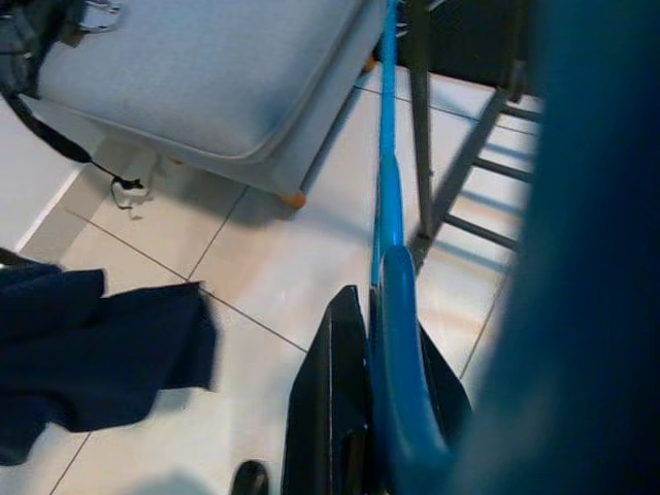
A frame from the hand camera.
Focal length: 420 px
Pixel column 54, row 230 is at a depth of 0.987 meters.
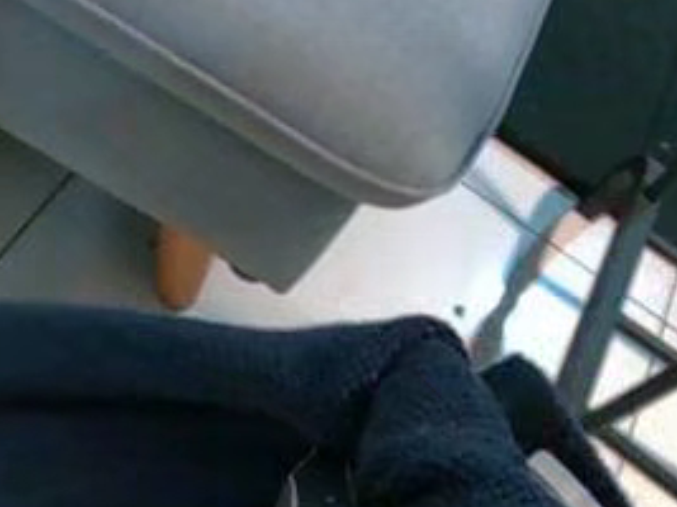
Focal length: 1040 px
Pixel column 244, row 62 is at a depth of 0.565 meters.
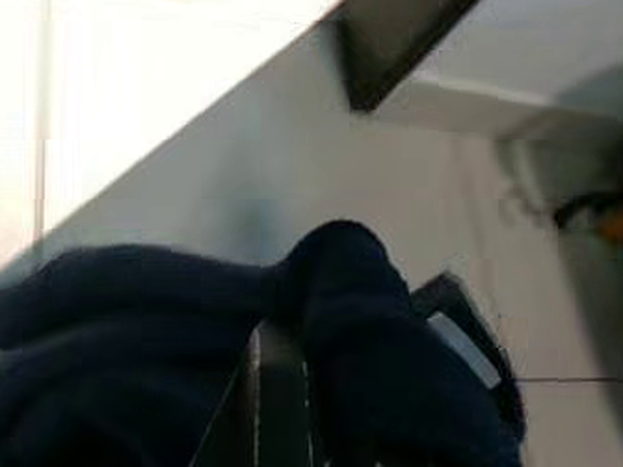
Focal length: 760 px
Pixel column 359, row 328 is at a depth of 0.087 meters.
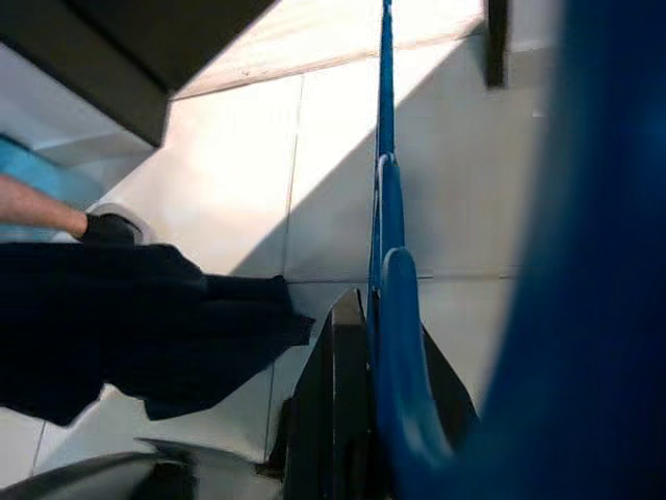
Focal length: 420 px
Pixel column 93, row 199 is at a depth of 1.027 meters.
